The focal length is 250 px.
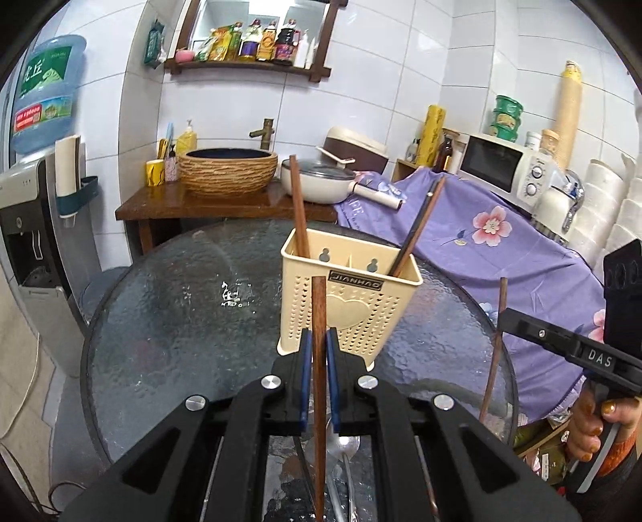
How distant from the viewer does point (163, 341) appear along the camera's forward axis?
11.42 inches

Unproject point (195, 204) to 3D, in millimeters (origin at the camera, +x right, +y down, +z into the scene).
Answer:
(-413, -221, 716)

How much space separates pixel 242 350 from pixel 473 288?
28.20 inches

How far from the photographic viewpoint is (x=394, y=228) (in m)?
0.853

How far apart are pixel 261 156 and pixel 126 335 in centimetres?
90.9

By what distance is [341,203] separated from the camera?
90.2cm

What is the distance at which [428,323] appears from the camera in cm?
42.9

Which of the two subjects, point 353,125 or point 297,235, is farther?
point 353,125

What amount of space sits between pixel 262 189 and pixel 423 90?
111.4cm

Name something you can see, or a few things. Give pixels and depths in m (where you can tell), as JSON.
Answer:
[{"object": "round glass table", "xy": [160, 321]}, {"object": "white pan", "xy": [316, 180], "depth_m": 0.790}, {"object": "brown wooden chopstick", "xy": [318, 304], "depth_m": 0.126}, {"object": "microwave", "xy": [505, 169], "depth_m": 0.724}, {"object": "purple floral cloth", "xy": [501, 240], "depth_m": 0.681}, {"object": "woven basin", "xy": [226, 171], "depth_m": 0.699}]

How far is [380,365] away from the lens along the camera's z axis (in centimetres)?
33.1

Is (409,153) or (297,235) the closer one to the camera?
(297,235)

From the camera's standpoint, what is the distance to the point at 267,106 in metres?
0.957

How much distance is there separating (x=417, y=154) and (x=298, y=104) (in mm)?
678

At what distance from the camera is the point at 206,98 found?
844 millimetres

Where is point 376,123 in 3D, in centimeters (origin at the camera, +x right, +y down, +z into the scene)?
(30.4, -80.2, 113.7)

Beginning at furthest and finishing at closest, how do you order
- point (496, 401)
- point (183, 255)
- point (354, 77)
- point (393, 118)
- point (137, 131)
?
point (393, 118), point (354, 77), point (137, 131), point (183, 255), point (496, 401)

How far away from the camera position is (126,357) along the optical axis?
24.6cm
